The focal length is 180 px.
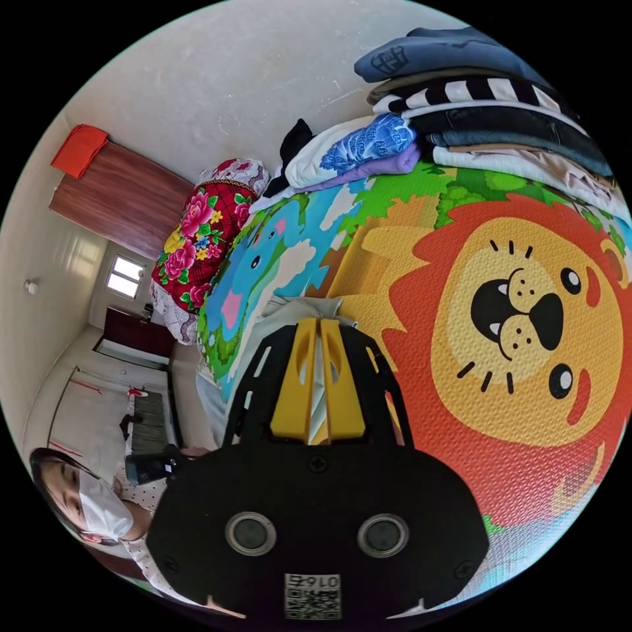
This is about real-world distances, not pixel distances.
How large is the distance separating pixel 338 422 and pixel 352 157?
0.493m

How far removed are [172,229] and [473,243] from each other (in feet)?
7.346

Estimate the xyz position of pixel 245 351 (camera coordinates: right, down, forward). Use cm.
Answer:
(-19.1, 7.8, 46.4)

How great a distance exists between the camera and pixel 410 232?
27.9 cm

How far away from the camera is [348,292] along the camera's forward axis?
0.329 m

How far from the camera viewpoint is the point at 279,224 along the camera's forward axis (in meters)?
0.652

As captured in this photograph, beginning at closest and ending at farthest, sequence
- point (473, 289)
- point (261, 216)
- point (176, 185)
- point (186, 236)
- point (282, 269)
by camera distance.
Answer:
point (473, 289)
point (282, 269)
point (261, 216)
point (186, 236)
point (176, 185)

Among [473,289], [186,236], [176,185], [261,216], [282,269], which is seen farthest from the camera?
[176,185]

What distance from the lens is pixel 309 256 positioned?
1.475 ft

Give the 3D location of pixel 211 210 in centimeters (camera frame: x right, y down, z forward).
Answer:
(-66.5, -69.4, 92.2)

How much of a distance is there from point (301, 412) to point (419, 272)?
0.876 feet

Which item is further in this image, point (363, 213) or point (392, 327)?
point (363, 213)

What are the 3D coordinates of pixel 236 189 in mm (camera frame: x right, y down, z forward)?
(-505, -818, 902)

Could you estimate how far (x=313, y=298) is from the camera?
1.231 feet

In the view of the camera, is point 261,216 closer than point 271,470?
No

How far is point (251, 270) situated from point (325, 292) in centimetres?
43.3

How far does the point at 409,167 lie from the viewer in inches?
11.90

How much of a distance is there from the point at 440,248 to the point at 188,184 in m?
2.298

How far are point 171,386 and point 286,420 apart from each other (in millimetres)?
6711

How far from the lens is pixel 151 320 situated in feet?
14.552

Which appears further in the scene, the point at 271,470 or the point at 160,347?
the point at 160,347

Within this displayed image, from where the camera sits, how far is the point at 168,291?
0.951 meters

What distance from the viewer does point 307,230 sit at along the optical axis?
50.5 centimetres
